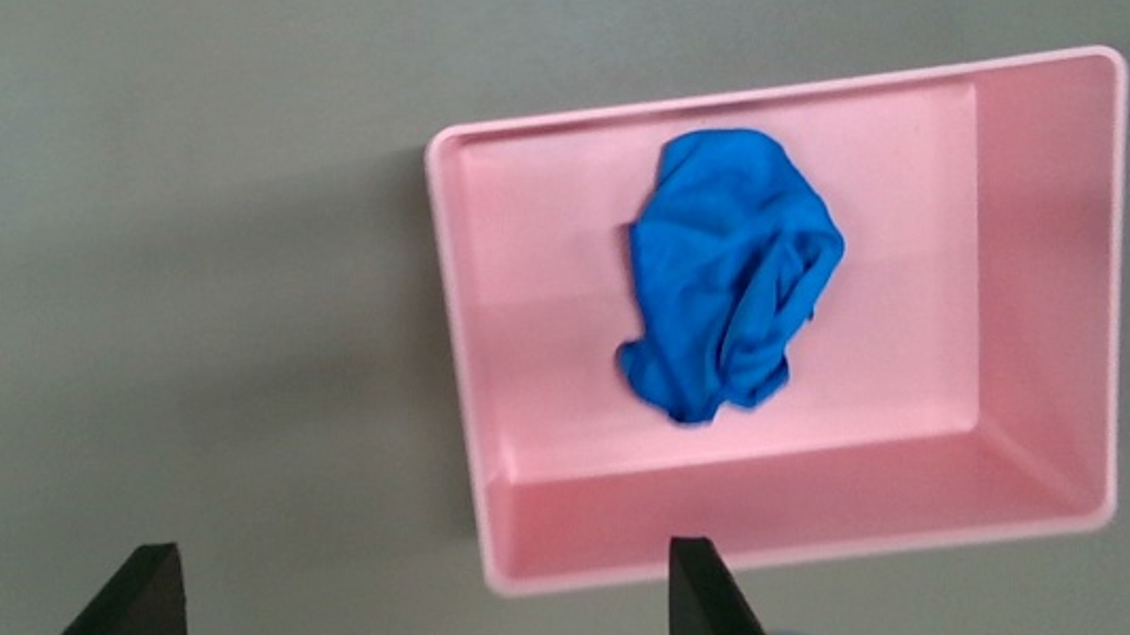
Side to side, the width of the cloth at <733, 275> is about 109 mm.
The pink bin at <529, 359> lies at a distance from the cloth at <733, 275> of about 131 mm.
